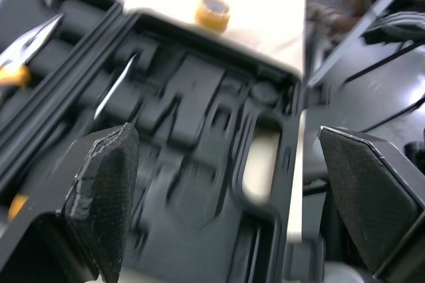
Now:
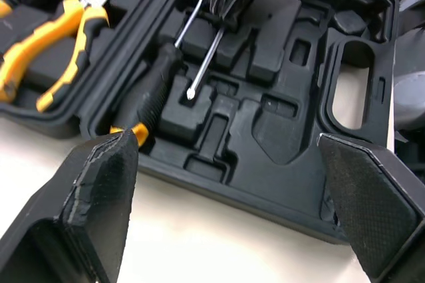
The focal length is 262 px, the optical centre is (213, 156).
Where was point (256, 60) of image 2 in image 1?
[178, 125]
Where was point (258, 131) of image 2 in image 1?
[176, 195]
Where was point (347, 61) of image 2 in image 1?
[263, 128]
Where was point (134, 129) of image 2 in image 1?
hidden
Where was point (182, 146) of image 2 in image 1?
hidden
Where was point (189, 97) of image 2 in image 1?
hidden
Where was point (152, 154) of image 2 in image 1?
hidden
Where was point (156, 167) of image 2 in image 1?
hidden
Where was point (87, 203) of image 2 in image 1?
on the gripper
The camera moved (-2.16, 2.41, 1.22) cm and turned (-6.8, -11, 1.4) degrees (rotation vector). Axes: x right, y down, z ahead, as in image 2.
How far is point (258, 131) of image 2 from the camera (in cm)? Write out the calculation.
Match in image 1: (176, 195)
Lens distortion: small
With the camera's turn undone = (176, 195) rotated by (6.8, 11, -1.4) degrees = (227, 164)
Disparity in y = 164 - 131 = 33 px
Pixels from centre = 164 - 156 = 8 px
Depth = (focal length × move down - pixels from centre × move ahead) / disparity = (262 × 2.41 - 8 × 1.22) / 33 = (631.42 - 9.76) / 33 = 621.66 / 33 = 18.8 cm
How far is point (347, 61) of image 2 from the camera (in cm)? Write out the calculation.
Match in image 1: (263, 128)
Lens distortion: small
With the camera's turn undone = (263, 128) rotated by (6.8, 11, -1.4) degrees = (318, 91)
Disparity in y = 91 - 61 = 30 px
Pixels from centre = 91 - 156 = -65 px
Depth = (focal length × move down - pixels from centre × move ahead) / disparity = (262 × 2.41 - (-65) × 1.22) / 30 = (631.42 - (-79.3)) / 30 = 710.72 / 30 = 23.7 cm
